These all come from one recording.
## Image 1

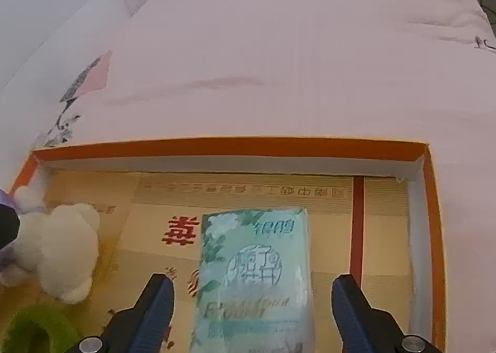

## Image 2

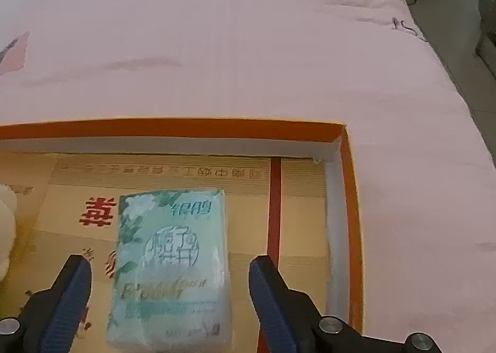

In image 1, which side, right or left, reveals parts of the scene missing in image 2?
left
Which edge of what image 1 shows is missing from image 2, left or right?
left
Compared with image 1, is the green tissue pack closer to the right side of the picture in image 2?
no
